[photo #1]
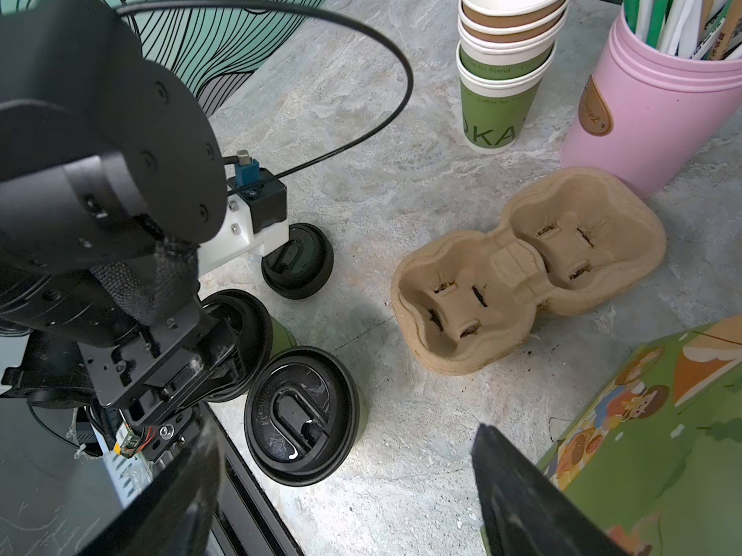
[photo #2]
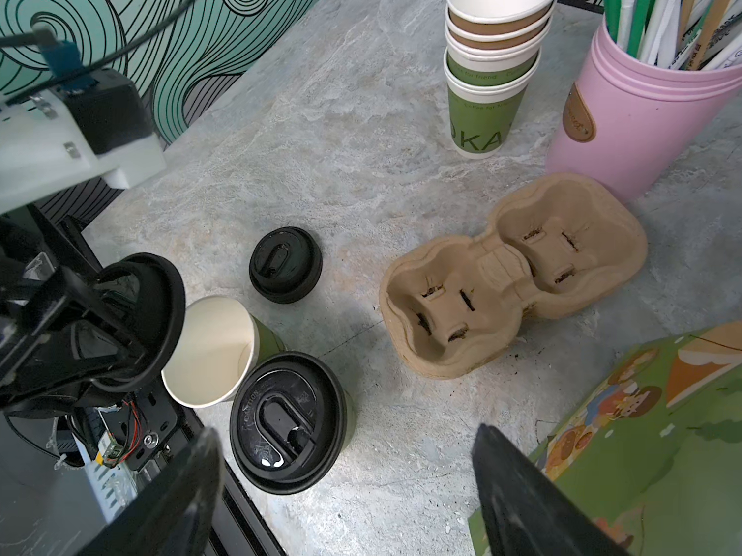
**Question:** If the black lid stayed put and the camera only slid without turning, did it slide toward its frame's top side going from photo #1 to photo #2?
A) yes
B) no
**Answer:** B)

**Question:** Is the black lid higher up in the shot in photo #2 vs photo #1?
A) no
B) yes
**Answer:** B)

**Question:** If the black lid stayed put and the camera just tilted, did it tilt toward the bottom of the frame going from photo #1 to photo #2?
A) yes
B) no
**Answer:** A)

